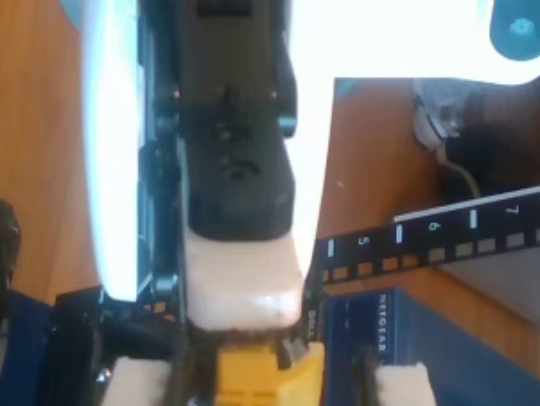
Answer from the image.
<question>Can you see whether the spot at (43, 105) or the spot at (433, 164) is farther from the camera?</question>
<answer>the spot at (433, 164)</answer>
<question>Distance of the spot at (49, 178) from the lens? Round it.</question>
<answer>1.9 meters</answer>
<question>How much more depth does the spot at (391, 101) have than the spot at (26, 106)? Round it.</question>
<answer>1.7 meters</answer>
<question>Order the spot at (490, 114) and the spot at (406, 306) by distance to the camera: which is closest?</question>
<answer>the spot at (406, 306)</answer>
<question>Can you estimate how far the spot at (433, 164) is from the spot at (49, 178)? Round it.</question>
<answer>2.2 meters</answer>
